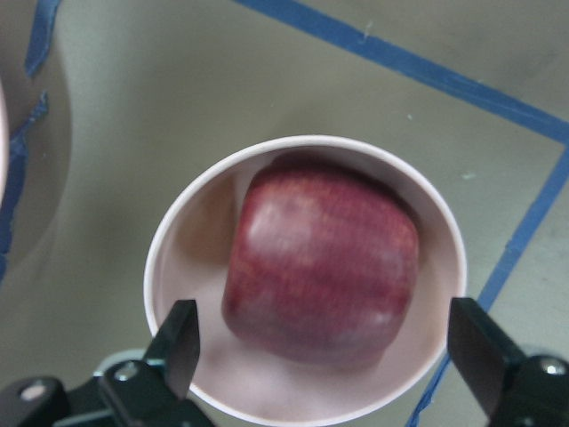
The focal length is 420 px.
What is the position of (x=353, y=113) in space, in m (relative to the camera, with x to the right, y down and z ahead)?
(0.028, -0.045, 0.190)

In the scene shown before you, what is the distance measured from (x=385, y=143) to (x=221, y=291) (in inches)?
4.01

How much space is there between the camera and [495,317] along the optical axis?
22.7cm

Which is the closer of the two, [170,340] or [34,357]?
[170,340]

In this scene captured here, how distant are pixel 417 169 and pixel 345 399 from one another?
0.11m

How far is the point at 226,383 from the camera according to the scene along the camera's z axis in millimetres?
175

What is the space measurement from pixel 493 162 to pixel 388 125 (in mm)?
56

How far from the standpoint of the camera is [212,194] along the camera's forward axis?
0.16 m

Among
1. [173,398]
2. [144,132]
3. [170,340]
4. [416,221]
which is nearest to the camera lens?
[173,398]

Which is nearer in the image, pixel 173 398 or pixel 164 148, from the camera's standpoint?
pixel 173 398

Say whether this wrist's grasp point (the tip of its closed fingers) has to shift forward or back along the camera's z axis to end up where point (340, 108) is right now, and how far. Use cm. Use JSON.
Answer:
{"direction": "forward", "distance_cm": 3.0}

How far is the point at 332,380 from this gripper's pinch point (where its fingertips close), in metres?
0.04

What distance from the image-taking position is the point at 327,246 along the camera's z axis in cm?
13.8

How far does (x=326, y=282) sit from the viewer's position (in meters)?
0.14

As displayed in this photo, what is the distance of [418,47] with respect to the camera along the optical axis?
183mm

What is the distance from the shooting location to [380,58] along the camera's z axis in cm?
18.3

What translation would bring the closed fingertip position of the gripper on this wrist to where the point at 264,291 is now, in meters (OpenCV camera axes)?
(-0.021, -0.012, -0.019)

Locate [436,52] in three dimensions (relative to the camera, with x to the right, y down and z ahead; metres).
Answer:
(0.064, -0.070, 0.184)

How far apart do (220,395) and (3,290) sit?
0.407 feet

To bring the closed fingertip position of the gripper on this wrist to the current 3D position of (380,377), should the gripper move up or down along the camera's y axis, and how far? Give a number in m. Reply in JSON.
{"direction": "down", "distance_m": 0.032}

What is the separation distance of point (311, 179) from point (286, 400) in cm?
9.9

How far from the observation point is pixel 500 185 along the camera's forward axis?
204 mm

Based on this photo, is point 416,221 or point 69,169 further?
point 69,169

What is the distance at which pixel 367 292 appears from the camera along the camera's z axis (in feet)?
0.46

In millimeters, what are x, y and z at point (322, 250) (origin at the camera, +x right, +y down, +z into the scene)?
(10, 13, 138)

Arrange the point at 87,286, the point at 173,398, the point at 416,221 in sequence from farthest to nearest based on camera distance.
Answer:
the point at 87,286, the point at 416,221, the point at 173,398

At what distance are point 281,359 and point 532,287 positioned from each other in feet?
0.46
